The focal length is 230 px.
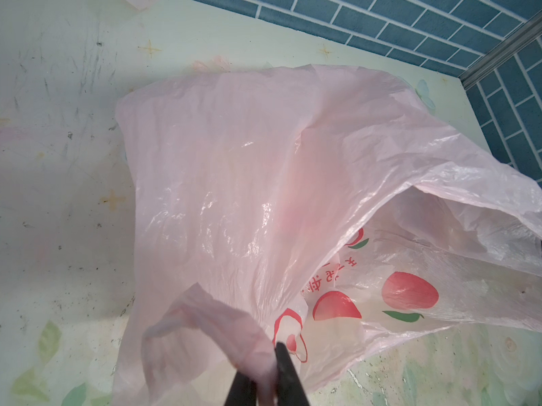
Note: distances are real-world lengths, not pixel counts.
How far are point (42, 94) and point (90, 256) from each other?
0.191 metres

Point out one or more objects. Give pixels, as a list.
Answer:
- pale-pink plastic bag [264, 176]

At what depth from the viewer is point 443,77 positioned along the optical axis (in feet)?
2.152

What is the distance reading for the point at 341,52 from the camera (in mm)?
514

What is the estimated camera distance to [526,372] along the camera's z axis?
1.313 feet

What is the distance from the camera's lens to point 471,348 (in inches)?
14.56

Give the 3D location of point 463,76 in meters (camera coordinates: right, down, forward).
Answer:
(0.568, -0.346, 0.725)

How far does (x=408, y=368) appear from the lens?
31.4cm

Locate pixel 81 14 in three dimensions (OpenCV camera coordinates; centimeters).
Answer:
(-25.7, -23.8, 32.1)

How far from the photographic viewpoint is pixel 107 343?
0.673 feet

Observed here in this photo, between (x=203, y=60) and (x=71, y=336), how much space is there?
1.230 ft

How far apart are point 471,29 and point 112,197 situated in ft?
2.741

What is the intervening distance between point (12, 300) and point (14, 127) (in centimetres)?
17.2

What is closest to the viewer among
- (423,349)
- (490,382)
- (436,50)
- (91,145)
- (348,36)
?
(91,145)

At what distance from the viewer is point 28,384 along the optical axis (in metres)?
0.176

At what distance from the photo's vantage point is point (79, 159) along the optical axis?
10.03 inches

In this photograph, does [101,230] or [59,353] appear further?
[101,230]
